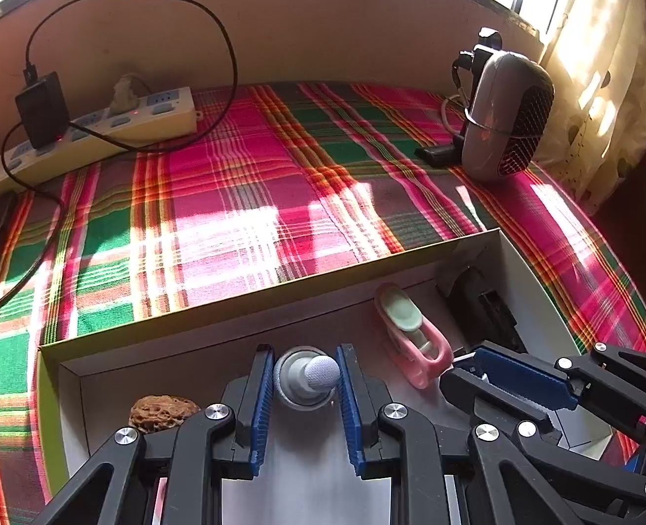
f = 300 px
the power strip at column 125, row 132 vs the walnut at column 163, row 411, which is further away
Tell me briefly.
The power strip, I'd say.

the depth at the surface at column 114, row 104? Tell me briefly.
Roughly 215 millimetres.

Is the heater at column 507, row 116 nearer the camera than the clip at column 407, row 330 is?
no

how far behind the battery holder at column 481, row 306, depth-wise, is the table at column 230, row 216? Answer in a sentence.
That's about 40 millimetres.

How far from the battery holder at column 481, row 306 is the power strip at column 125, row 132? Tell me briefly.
~294 millimetres

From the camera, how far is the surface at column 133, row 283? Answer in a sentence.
It's 140 millimetres away.

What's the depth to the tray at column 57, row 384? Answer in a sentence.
I'd estimate 81 millimetres.

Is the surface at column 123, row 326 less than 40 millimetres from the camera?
no

